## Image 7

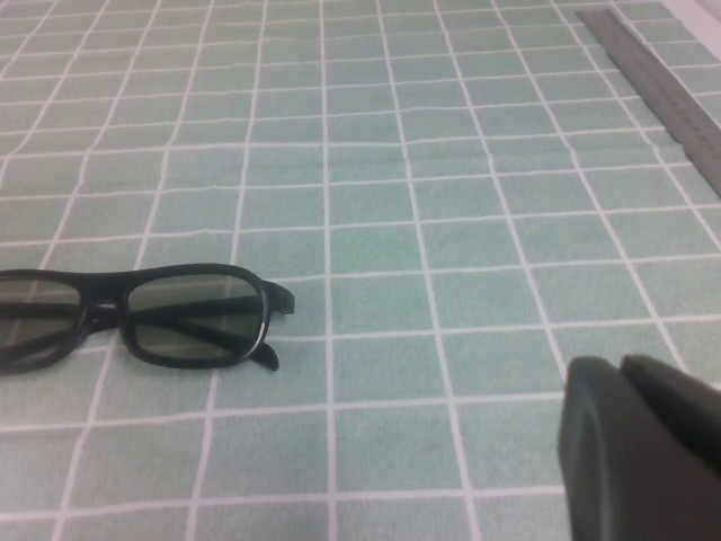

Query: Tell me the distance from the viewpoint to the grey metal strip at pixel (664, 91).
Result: Somewhere near 0.481 metres.
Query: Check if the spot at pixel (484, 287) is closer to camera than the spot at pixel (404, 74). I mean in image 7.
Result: yes
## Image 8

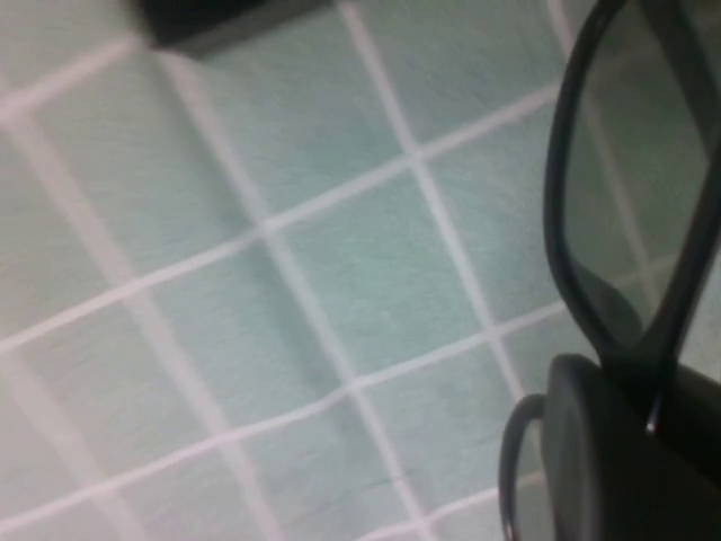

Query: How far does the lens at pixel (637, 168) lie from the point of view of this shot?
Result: Depth: 0.161 metres.
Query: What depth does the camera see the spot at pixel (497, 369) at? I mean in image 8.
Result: It's roughly 0.173 metres from the lens.
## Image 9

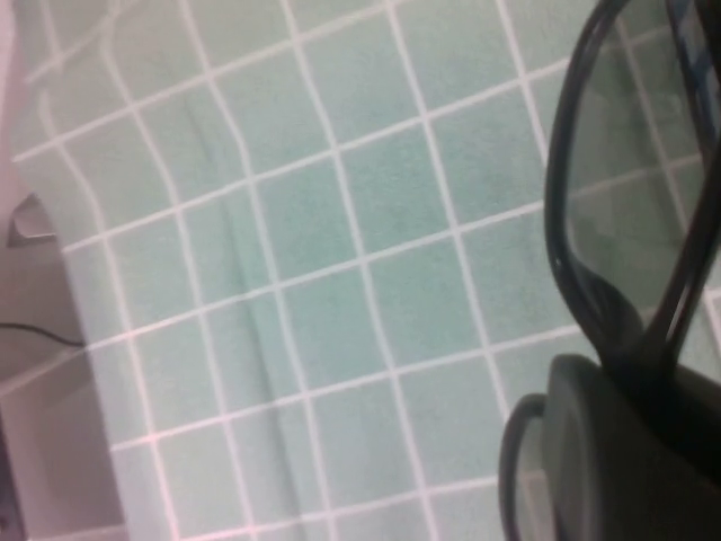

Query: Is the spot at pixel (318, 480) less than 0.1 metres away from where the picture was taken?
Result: no
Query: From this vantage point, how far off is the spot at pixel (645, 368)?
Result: Close to 0.109 metres.
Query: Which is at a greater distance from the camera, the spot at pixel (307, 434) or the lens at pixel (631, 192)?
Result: The spot at pixel (307, 434) is deeper.
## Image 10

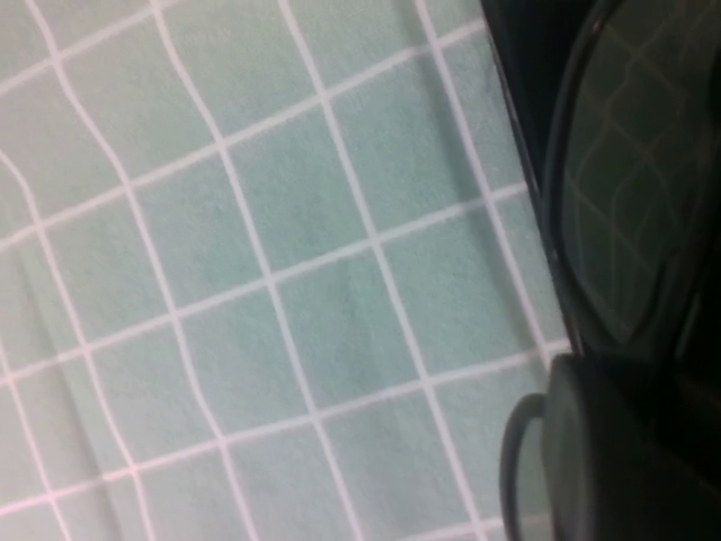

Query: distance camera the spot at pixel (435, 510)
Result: It's about 0.217 metres away.
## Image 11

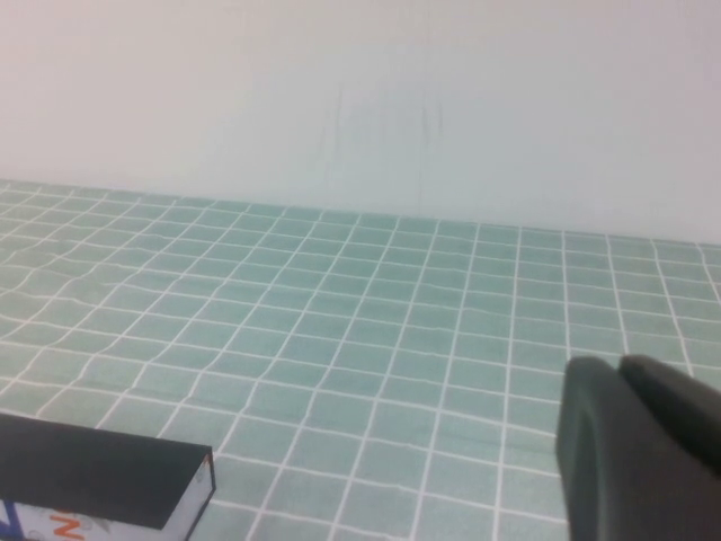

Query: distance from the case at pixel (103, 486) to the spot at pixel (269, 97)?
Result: Straight line: 0.522 metres.
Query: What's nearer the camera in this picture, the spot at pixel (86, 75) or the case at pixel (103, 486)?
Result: It's the case at pixel (103, 486).
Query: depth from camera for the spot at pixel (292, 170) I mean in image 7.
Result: Estimated at 0.426 metres.
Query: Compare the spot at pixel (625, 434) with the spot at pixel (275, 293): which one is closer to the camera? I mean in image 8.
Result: Closer: the spot at pixel (625, 434)
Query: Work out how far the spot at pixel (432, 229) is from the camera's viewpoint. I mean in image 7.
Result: Somewhere near 0.377 metres.
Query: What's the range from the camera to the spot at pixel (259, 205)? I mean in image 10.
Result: Around 0.222 metres.
